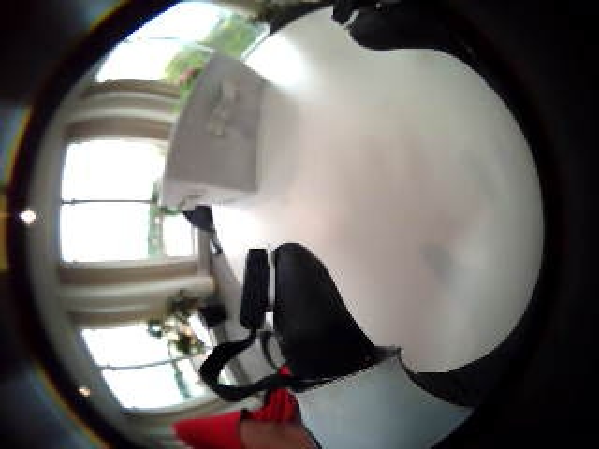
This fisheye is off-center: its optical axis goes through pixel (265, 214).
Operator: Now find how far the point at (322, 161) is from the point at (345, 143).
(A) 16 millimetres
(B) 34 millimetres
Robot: B
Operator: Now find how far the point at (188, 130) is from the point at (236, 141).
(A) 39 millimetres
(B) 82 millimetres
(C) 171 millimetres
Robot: B
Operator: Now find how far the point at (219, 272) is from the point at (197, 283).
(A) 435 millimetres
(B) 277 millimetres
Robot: A
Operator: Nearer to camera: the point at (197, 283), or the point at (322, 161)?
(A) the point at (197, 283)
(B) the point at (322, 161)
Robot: B
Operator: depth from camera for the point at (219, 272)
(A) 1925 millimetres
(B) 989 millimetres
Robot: A
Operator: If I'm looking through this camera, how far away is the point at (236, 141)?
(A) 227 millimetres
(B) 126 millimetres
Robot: A
